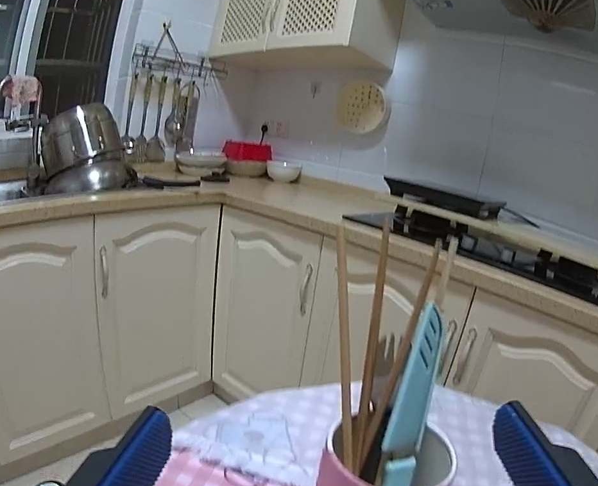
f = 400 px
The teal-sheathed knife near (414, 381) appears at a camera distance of 0.23 metres.
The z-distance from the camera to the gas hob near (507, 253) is 0.81 metres.
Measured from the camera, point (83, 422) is 0.99 metres away.
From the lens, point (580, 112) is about 1.00 metres away.
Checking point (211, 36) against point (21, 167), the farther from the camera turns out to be point (211, 36).
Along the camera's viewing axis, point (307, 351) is 1.08 metres out.
